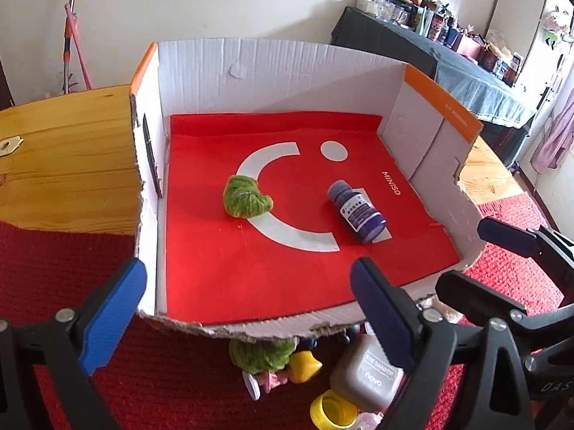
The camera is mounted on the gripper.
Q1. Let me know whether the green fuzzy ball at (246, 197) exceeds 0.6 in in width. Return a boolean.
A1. true

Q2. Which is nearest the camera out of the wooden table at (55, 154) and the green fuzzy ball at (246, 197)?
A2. The green fuzzy ball is nearer the lens.

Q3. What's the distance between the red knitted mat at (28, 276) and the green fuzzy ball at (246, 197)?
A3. Looks like 19.7 cm.

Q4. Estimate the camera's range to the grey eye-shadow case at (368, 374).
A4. 12.4 cm from the camera.

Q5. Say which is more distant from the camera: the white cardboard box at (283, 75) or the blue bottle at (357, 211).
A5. My answer is the white cardboard box.

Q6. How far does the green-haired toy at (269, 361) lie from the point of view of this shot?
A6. About 12.5 cm.

